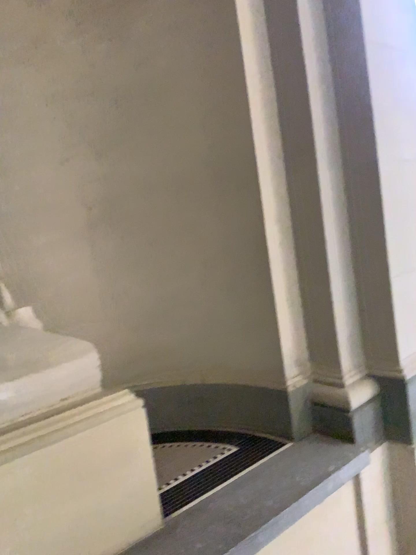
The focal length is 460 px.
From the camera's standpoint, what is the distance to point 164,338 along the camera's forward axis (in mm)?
2428

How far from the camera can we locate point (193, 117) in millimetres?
2215

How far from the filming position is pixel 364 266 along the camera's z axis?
2.12 metres

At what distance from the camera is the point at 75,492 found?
143cm

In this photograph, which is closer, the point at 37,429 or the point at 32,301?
the point at 37,429

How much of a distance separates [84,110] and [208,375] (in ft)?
4.83

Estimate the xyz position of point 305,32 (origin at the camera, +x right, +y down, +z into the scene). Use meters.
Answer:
(0.42, -1.05, 2.00)

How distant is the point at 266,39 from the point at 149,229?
1044 millimetres

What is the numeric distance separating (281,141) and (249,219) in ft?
1.28

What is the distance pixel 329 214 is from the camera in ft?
6.82

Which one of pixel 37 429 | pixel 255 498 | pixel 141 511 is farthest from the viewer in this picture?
pixel 255 498

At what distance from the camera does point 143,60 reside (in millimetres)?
2266

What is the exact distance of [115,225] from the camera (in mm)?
2383

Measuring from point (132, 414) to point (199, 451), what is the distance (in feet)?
2.35

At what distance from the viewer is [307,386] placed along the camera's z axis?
2.19 m

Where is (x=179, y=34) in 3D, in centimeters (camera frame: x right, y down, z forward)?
(-14, -113, 218)

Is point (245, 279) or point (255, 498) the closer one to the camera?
point (255, 498)

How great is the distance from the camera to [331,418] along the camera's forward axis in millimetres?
2109

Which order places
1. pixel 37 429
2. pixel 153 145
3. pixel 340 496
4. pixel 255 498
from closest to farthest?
pixel 37 429, pixel 255 498, pixel 340 496, pixel 153 145

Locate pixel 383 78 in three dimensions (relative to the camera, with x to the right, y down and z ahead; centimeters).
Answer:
(79, -89, 209)

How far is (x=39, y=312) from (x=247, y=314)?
1.04 metres

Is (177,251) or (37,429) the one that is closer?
(37,429)

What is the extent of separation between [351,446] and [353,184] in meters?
1.16
